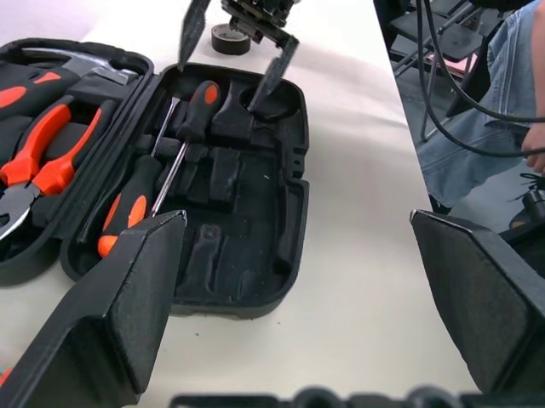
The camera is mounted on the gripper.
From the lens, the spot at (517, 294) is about 61 mm away.
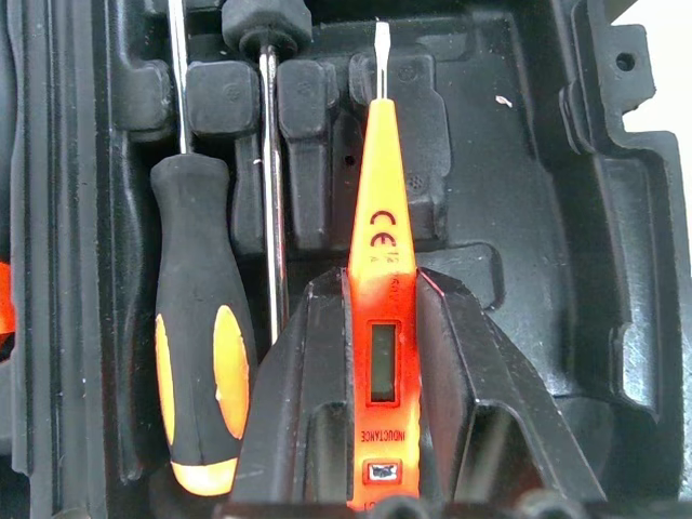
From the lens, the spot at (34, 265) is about 99 mm away.
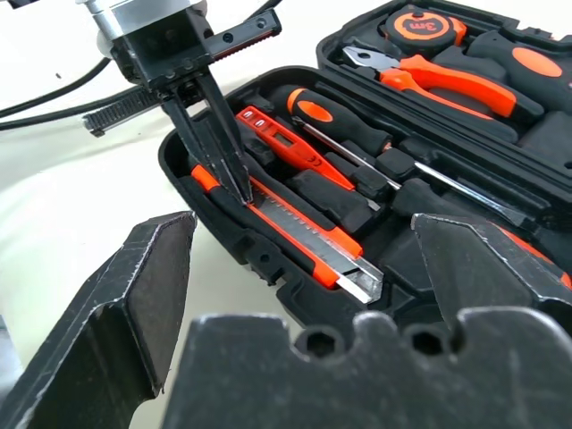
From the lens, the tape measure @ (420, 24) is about 294 mm away.
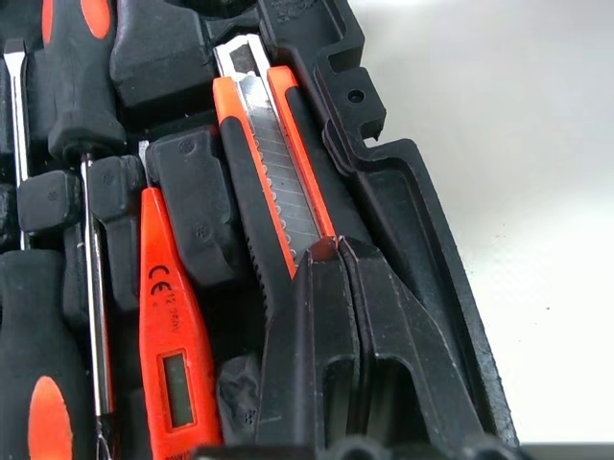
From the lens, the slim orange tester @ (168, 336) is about 100 mm away.
